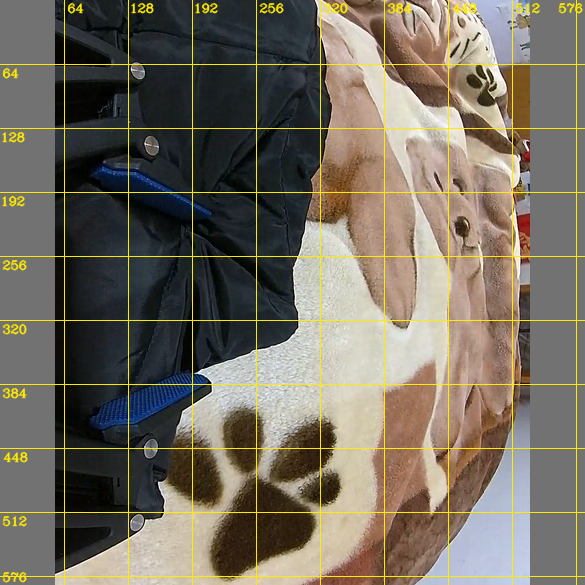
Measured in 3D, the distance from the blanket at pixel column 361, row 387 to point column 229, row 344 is 10.4 cm.
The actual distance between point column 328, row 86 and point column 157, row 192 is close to 22.1 cm.
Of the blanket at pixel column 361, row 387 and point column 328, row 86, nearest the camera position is the blanket at pixel column 361, row 387.
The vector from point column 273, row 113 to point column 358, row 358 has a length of 16.3 cm.
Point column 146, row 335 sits 9.2 cm from the camera.
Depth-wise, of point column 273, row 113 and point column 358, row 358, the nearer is point column 273, row 113.
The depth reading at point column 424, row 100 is 38.1 cm.
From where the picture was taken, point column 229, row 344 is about 12.2 cm away.
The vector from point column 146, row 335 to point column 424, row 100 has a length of 56.2 cm.
